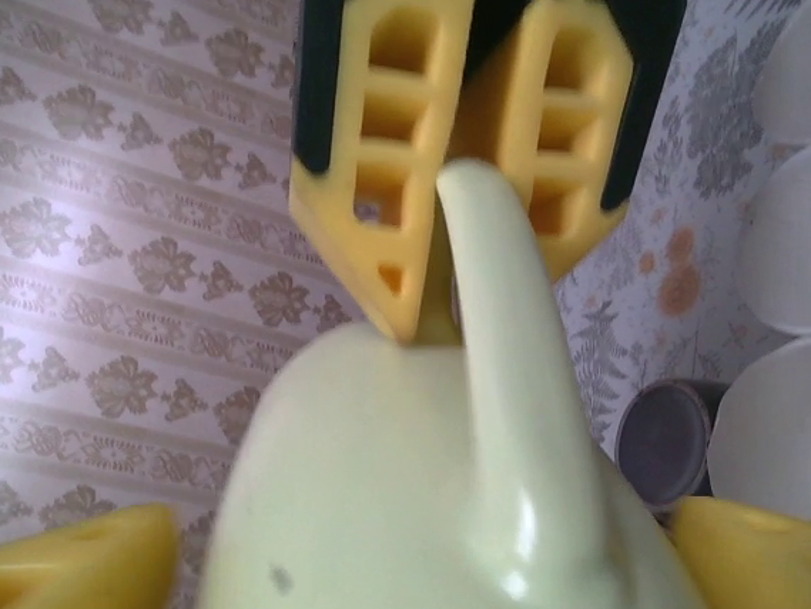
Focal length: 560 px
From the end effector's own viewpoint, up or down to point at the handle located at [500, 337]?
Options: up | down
up
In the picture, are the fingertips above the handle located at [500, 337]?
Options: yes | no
no
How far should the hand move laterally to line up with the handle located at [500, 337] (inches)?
right by 0.3 in
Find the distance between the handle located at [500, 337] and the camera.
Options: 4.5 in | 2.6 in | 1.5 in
2.6 in
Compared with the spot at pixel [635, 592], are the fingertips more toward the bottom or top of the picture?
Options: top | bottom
top
